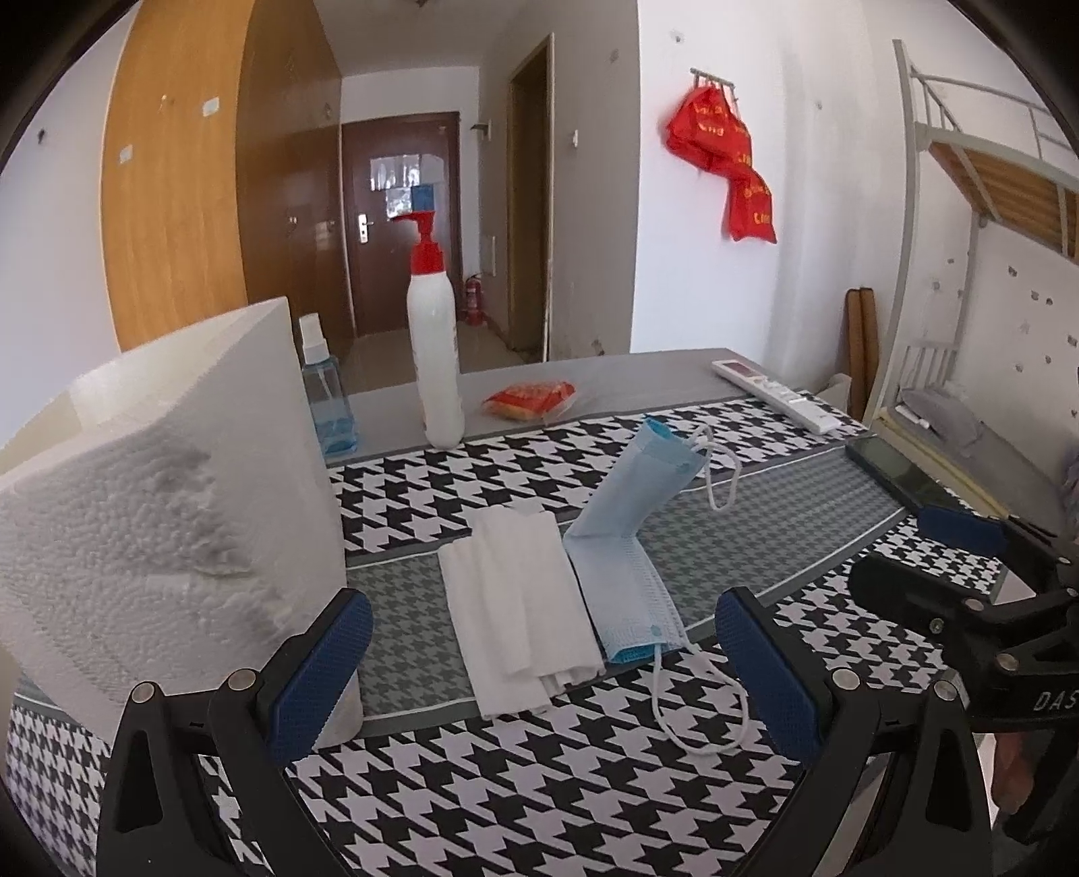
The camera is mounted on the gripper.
If the white cloth at pixel (518, 613) were picked up and set down at the white foam box at pixel (234, 504), it would have traveled across the image to the left.
Against the white foam box at pixel (234, 504), in depth from the camera, the white cloth at pixel (518, 613) is farther.
from the camera's view, the mask at pixel (631, 607) is, relative to the white foam box at pixel (234, 504), on the right.
toward the white foam box at pixel (234, 504), the camera-relative depth direction for the mask at pixel (631, 607): closer
